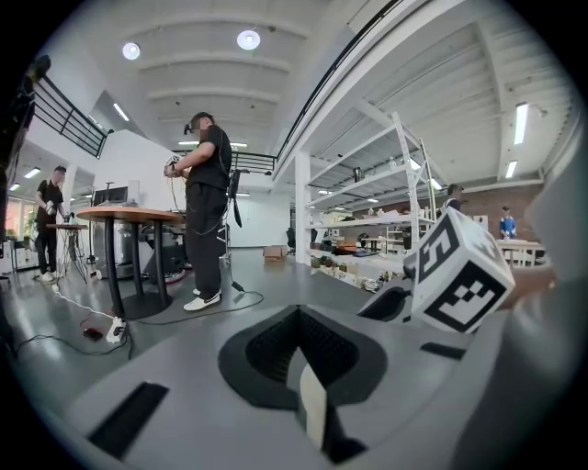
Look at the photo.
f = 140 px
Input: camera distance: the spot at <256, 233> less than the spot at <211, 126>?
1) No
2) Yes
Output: 1) No
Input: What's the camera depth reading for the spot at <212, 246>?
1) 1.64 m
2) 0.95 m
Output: 2) 0.95 m
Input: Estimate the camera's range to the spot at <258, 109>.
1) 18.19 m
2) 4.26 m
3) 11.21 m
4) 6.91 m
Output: 2) 4.26 m
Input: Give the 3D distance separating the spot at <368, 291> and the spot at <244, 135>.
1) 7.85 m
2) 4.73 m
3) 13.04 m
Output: 1) 7.85 m
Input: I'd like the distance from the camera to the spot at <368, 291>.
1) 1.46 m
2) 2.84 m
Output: 1) 1.46 m
